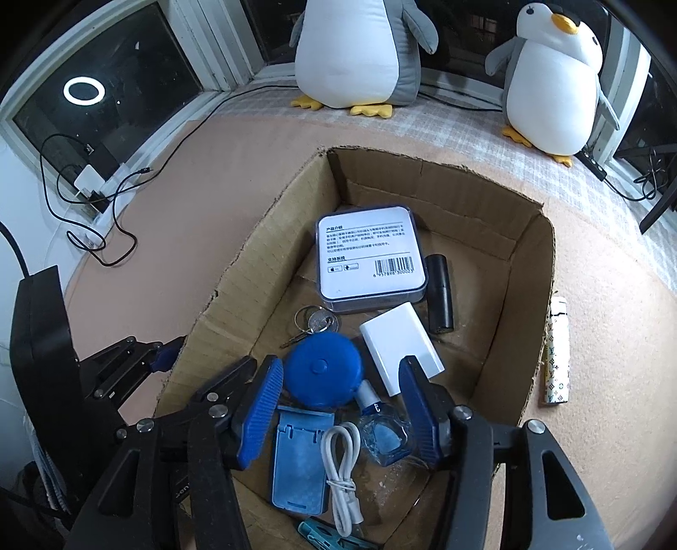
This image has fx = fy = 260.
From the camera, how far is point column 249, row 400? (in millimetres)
Its depth is about 81 millimetres.
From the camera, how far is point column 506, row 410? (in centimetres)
Estimated at 9.8 centimetres.
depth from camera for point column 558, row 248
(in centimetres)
I'd estimate 17.3 centimetres.
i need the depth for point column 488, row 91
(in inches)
It's about 10.0 inches away.
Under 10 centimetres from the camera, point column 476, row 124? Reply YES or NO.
NO
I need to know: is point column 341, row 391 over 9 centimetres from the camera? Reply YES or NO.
YES
